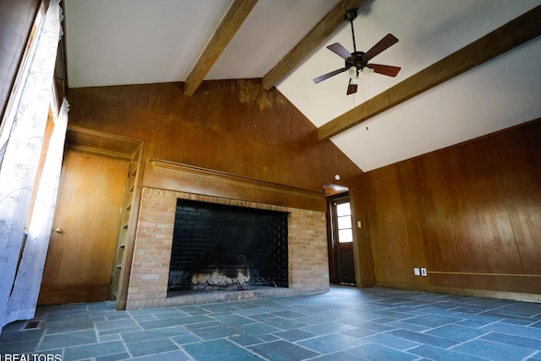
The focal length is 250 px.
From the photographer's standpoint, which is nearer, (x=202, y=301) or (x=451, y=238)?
(x=202, y=301)

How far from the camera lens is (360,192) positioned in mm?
6183

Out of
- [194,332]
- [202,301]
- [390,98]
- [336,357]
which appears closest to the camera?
[336,357]

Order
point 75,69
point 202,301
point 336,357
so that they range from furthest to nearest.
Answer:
1. point 202,301
2. point 75,69
3. point 336,357

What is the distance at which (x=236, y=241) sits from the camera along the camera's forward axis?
4632mm

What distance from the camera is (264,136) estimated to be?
197 inches

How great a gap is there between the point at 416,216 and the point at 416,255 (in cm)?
79

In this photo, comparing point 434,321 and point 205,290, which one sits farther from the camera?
point 205,290

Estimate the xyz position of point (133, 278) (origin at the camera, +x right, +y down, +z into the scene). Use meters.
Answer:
(-1.74, 1.24, 3.26)

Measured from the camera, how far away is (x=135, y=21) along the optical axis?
2.76 m

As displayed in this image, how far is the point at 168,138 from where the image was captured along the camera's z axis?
3.94 m

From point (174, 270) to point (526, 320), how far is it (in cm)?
441

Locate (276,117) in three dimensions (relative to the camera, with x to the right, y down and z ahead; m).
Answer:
(0.13, -1.31, 5.31)

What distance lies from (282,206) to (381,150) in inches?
105

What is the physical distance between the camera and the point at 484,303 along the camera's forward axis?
11.9 ft

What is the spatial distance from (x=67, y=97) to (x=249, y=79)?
9.77 ft

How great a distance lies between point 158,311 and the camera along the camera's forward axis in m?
3.10

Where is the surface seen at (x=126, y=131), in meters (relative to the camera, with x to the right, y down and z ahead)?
(-2.05, -0.70, 3.66)

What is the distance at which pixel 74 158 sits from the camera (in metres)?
3.96

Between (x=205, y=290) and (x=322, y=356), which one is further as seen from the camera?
(x=205, y=290)

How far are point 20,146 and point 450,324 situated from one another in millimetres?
3743

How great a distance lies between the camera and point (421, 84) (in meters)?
4.11

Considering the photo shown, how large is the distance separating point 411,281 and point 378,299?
169cm
